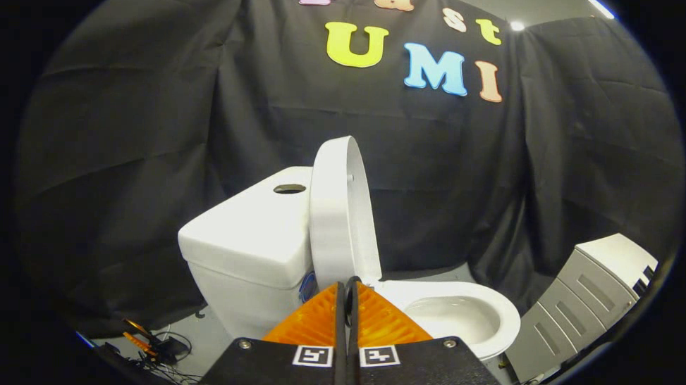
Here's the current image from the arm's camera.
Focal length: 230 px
- I want the one farther from the camera, the surface at (262, 58) or the surface at (515, 217).
= surface at (515, 217)
- What distance is the surface at (378, 236) from the camera at, in centimetres? Just the number.
= 112.3
- From the camera, how far is the surface at (517, 118), in centimetres? Just the number.
= 102.5
- How far do you reckon the surface at (517, 118) is from the surface at (279, 110), in centimetres? Just the number.
= 132.6
- At what distance from the camera does the surface at (376, 87) appear, in centimetres? Just the number.
= 94.2
- what is distance between the surface at (262, 58) and the surface at (376, 87)
(in centimetres) Just the number.
= 55.7
- How far off is the surface at (279, 110) from whoever took this picture, in centimetres? Just the number.
= 91.4
